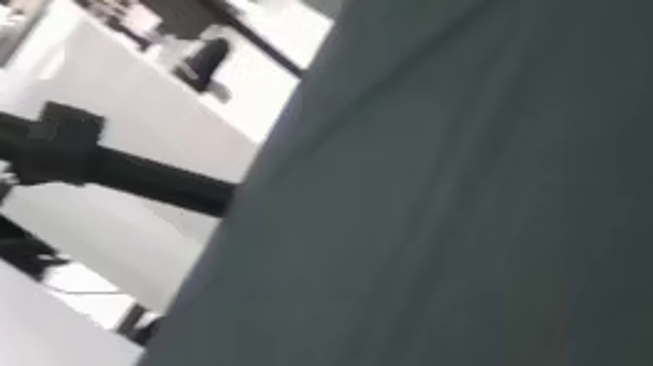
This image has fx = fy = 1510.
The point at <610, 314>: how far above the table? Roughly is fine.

~0cm.

